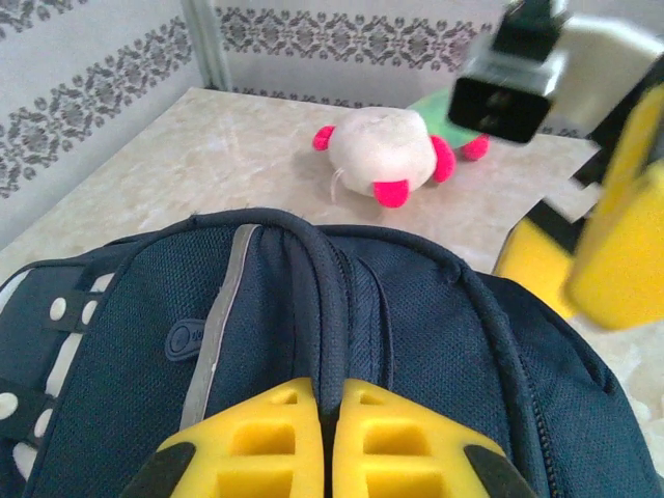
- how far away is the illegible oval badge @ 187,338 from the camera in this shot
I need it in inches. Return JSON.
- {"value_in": 5.1}
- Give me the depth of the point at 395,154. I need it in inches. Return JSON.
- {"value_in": 16.5}
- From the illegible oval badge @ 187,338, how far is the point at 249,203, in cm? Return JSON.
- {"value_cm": 36.3}
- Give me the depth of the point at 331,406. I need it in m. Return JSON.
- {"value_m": 0.078}
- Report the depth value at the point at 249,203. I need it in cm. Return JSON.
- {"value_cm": 48.0}
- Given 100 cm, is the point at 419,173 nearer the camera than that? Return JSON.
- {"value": true}
